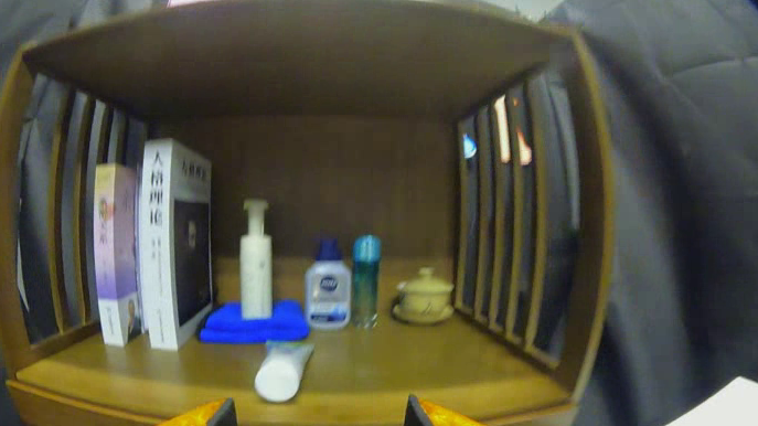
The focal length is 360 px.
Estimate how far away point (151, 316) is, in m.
0.383
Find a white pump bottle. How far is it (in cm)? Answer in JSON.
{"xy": [255, 262], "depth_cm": 48.4}
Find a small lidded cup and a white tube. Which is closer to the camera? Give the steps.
Small lidded cup: at (425, 296), depth ~ 49.9 cm
White tube: at (284, 371), depth ~ 28.0 cm
Comparison: 28.0 < 49.9
Closer to the camera: white tube
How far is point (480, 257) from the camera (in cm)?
49.2
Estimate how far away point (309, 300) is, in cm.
48.4
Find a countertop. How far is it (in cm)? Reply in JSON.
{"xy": [375, 374], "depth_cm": 34.4}
